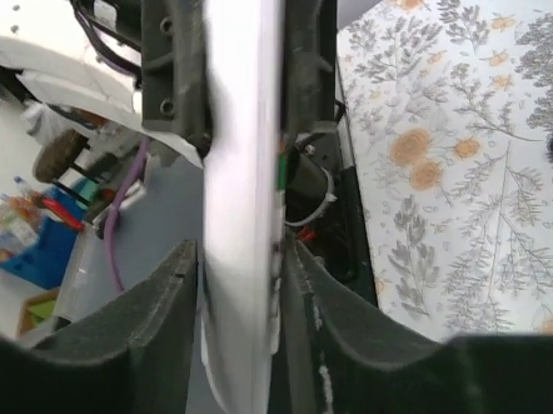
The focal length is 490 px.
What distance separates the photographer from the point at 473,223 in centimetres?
36.8

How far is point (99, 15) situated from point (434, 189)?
0.931 feet

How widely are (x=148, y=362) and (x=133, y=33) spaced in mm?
237

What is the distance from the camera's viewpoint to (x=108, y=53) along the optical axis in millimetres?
336

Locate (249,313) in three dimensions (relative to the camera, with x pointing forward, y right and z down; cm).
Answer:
(13.0, -0.7, 2.8)

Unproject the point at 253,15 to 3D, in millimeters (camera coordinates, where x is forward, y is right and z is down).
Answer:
(113, -5, -45)

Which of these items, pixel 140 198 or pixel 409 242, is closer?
pixel 409 242

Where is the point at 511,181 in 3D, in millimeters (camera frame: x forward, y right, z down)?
(365, 170, -18)

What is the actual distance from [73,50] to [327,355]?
13.76 inches

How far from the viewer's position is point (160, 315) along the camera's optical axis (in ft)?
0.288

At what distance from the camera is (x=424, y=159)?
430 millimetres

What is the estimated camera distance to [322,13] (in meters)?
0.184

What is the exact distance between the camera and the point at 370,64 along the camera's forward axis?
55.7 centimetres

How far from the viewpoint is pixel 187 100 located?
115 mm

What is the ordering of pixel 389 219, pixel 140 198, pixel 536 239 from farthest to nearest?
pixel 140 198
pixel 389 219
pixel 536 239

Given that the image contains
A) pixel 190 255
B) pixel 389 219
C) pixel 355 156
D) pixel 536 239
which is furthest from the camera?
pixel 355 156

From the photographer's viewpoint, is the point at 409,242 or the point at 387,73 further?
the point at 387,73

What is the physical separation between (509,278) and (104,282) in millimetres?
576

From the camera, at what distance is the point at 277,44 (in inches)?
4.62

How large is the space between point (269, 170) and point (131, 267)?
2.026 feet

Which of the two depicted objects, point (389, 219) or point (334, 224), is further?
point (334, 224)

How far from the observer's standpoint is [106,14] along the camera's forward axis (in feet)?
0.855
